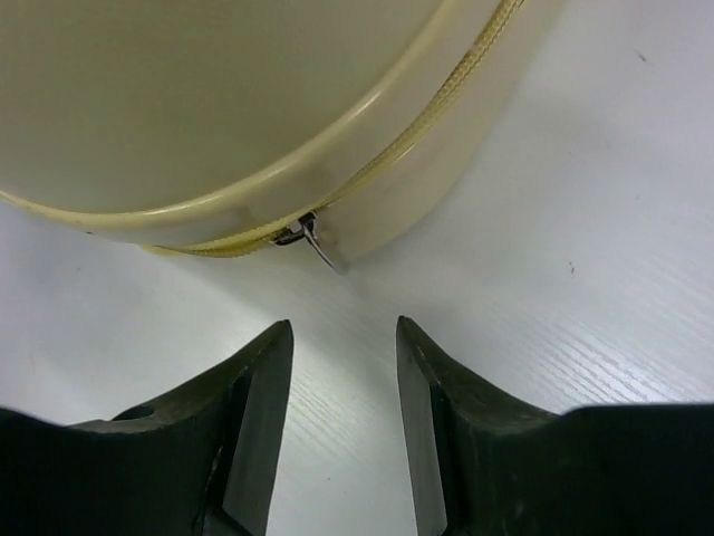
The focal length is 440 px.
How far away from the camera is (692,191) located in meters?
0.180

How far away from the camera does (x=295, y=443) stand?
21.7 centimetres

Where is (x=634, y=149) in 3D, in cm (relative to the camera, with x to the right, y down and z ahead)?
(12.3, -5.4, 19.2)

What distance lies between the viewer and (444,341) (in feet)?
0.673

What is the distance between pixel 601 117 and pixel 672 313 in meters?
0.093

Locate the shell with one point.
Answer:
(201,101)

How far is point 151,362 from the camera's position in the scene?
25.4 cm

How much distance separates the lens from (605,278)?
0.614 feet

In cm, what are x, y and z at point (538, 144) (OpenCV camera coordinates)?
(8.7, -6.1, 20.9)

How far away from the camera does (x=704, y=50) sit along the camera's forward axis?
0.192 metres

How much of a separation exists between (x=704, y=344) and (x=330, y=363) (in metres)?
0.159

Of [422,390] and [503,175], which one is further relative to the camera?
[503,175]

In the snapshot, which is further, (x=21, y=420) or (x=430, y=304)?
(x=430, y=304)

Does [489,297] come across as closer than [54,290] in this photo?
Yes

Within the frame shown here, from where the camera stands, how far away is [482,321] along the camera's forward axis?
0.201 meters

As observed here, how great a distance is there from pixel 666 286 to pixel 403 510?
5.80 inches

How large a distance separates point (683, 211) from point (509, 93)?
0.096 metres

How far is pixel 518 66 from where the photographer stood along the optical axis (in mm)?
217
